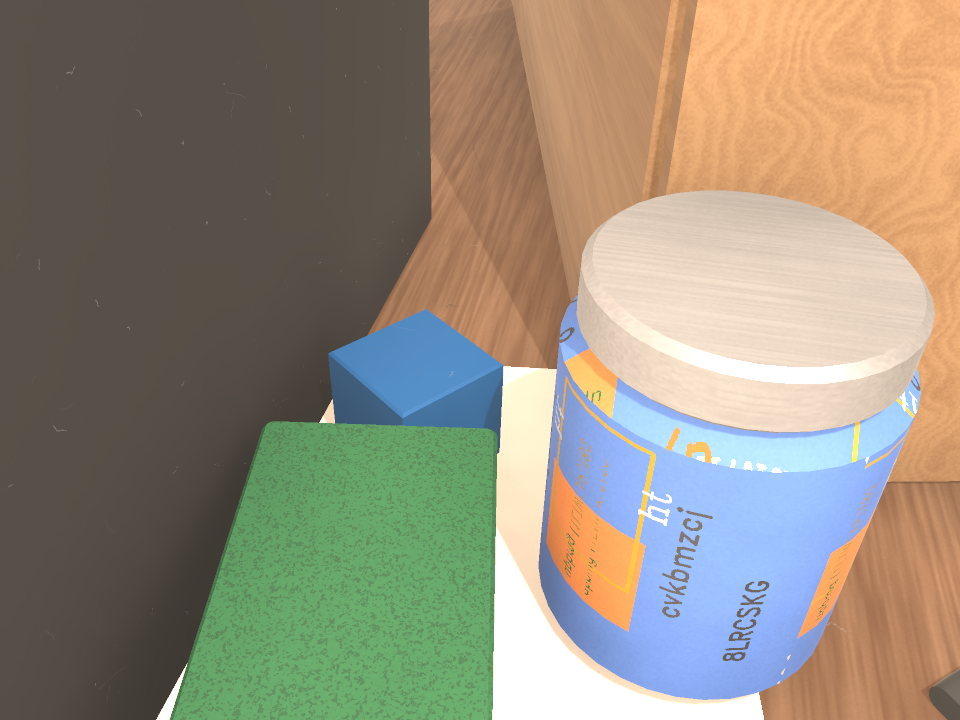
The camera is separated from the block at (x=417, y=378) by 249 millimeters.
From the jar at (x=723, y=434) to the block at (x=417, y=378) it is 105 millimeters.
The jar at (x=723, y=434) has a depth from the camera of 163 millimeters.
Looking through the camera, the point at (x=530, y=3) is about 496 millimeters away.
As the crow flies, the point at (x=743, y=713) to the point at (x=402, y=50) is 231 millimeters.
The distance between the lens and the point at (x=360, y=561) is 197 millimeters.
Between the point at (x=840, y=39) and the point at (x=402, y=50), the object deeper in the scene is the point at (x=402, y=50).
distance from the point at (x=530, y=3) to the point at (x=728, y=530) is roughly 397 millimeters
